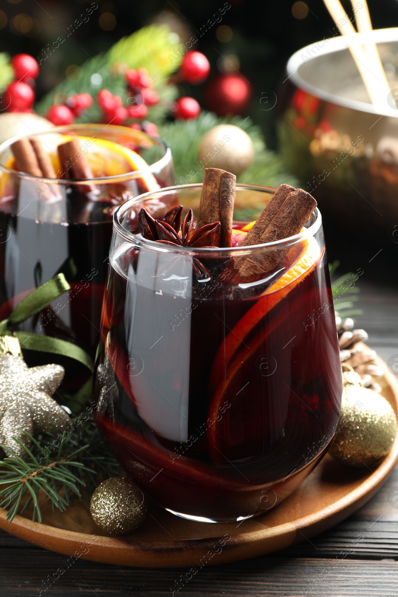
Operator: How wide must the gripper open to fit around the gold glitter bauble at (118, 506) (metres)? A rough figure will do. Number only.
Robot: 0.02
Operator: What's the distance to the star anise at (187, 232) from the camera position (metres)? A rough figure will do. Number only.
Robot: 0.30
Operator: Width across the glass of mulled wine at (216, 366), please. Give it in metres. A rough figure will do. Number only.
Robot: 0.07
